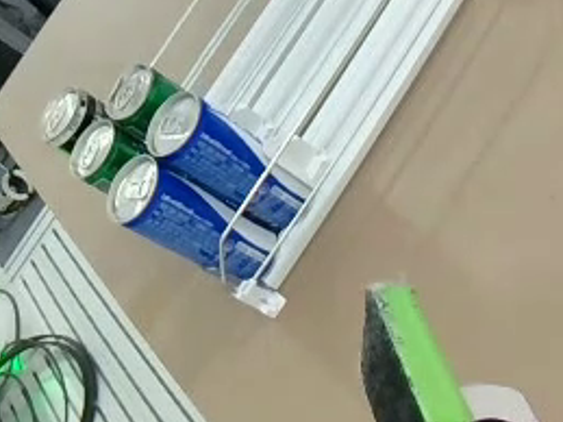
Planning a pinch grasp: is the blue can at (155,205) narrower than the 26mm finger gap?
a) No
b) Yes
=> a) No
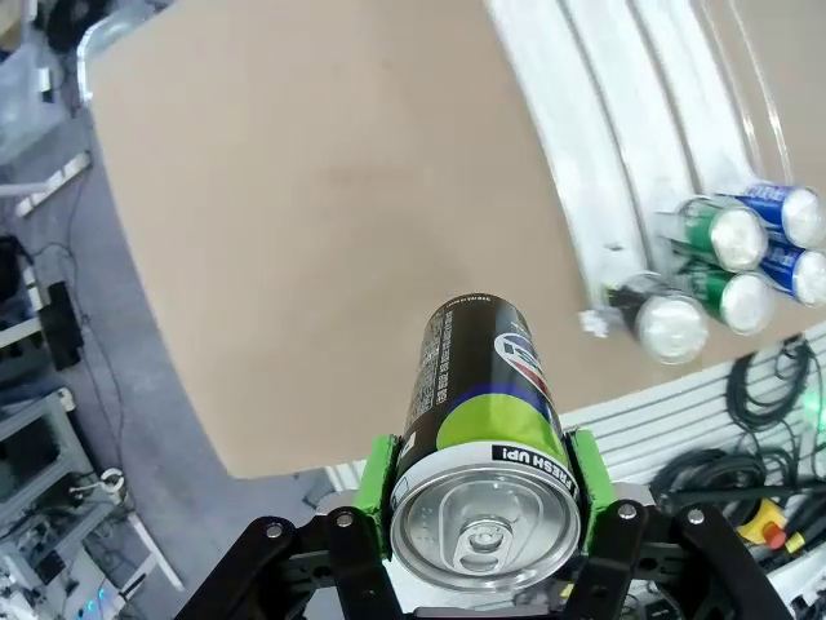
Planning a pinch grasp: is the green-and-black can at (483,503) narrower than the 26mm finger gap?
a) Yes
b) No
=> b) No
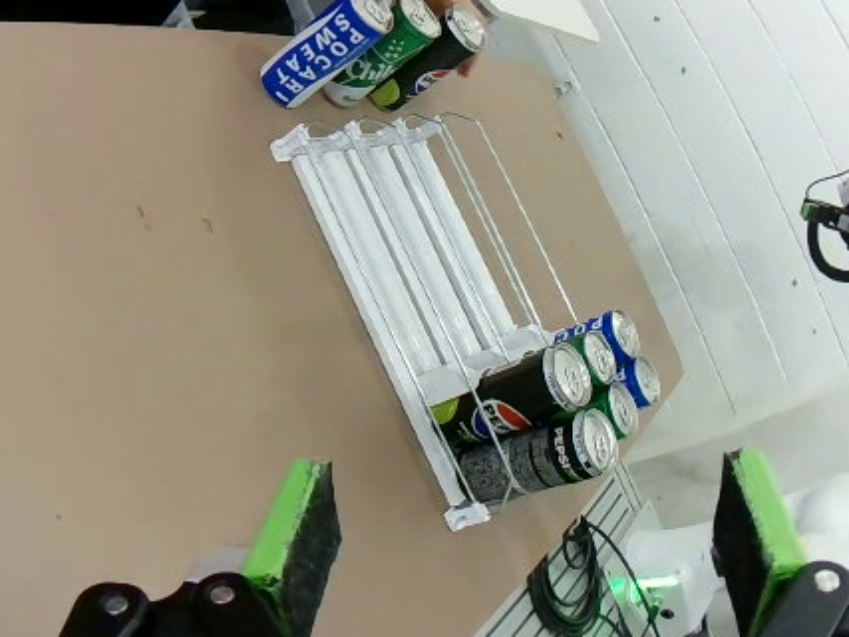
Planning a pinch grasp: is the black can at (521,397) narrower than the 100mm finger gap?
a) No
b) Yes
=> b) Yes
